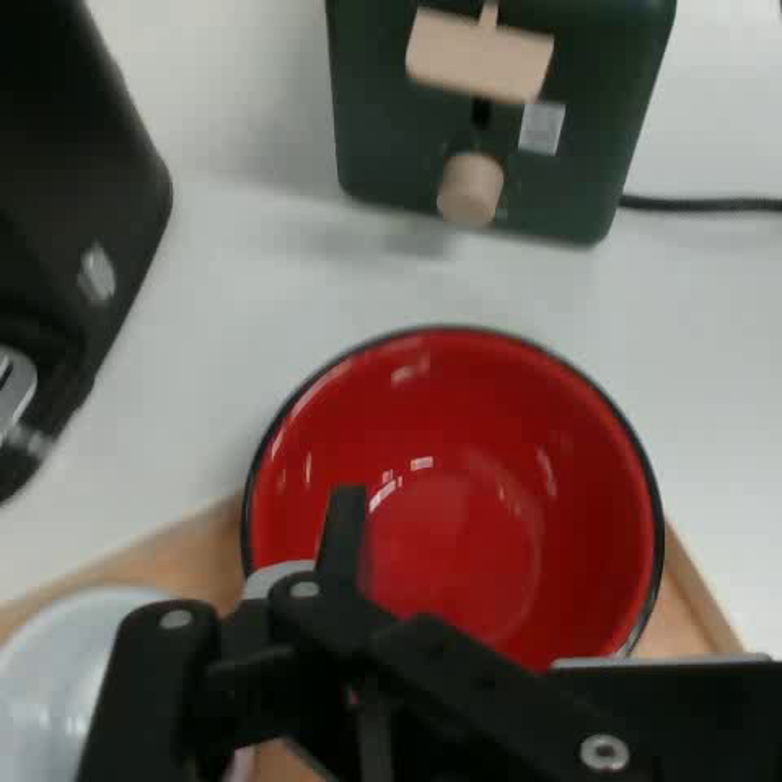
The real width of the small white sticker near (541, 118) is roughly 0.016 m.
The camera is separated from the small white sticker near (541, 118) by 0.392 m.
